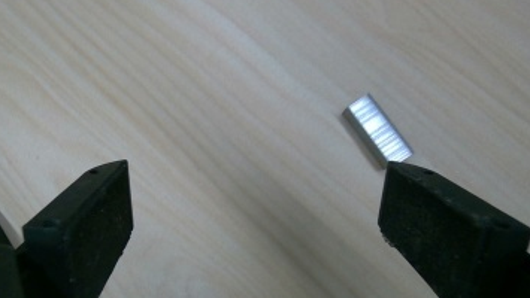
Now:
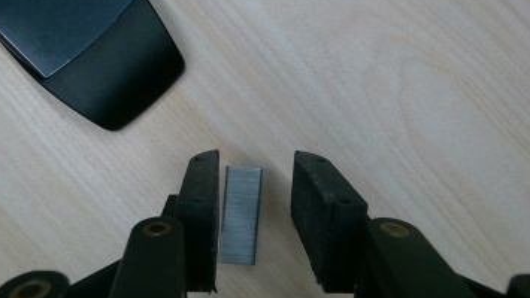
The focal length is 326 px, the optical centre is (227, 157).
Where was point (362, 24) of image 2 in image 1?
[157, 250]
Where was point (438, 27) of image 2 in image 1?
[214, 251]
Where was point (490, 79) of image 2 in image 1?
[257, 293]
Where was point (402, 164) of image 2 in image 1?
out of view
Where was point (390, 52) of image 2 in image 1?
[178, 272]
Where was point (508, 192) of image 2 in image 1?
out of view
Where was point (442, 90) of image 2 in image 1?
out of view
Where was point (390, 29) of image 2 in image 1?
[178, 253]
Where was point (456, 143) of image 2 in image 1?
out of view
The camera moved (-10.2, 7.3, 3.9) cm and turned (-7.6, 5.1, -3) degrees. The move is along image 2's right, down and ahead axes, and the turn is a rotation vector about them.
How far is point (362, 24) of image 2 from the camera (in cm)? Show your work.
Same point in image 1: (157, 250)
Lens distortion: small
Corrected for the turn = (157, 250) rotated by (7.6, -5.1, 3) degrees = (125, 202)
Shift in x = 125 − 362 = -237 px
Pixels from centre = 125 − 227 = -102 px
Depth = (focal length × move right − pixels from centre × move ahead) ÷ shift = (326 × (-10.2) − (-102) × 3.9) ÷ (-237) = (-3325.2 − (-397.8)) ÷ (-237) = -2927.4 ÷ (-237) = 12.4 cm
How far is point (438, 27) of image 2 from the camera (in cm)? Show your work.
Same point in image 1: (214, 251)
Lens distortion: small
Corrected for the turn = (214, 251) rotated by (7.6, -5.1, 3) degrees = (182, 205)
Shift in x = 182 − 438 = -256 px
Pixels from centre = 182 − 227 = -45 px
Depth = (focal length × move right − pixels from centre × move ahead) ÷ shift = (326 × (-10.2) − (-45) × 3.9) ÷ (-256) = (-3325.2 − (-175.5)) ÷ (-256) = -3149.7 ÷ (-256) = 12.3 cm
